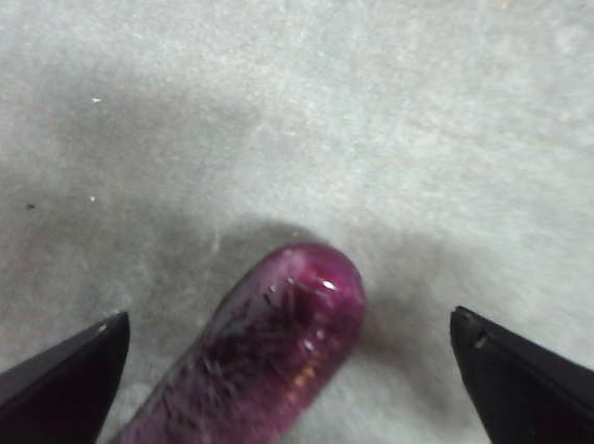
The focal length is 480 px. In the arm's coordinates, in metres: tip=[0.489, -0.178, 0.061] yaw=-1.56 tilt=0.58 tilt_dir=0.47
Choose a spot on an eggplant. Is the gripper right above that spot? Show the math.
Eggplant: at (263, 385)
Going straight down, the gripper lands at: (304, 322)
Error right in the picture ≈ -0.013 m
Error up in the picture ≈ -0.020 m
Picture right, in the arm's axes = (cos(yaw), sin(yaw)) = (cos(-1.56), sin(-1.56)) = (0.011, -1.000)
Picture up, in the arm's axes = (-sin(yaw), cos(yaw)) = (1.000, 0.011)
Move = error right × picture right + error up × picture up = -0.013 × (0.011, -1.000) + (-0.020) × (1.000, 0.011) = (-0.020, 0.013) m
Goal = tip + move = (0.489, -0.178) + (-0.020, 0.013) = (0.469, -0.165) m
Length of the move = √((-0.020)² + 0.013²) = 0.024 m
Lined up (within 0.02 m)? 0.024 ≥ 0.02, so no
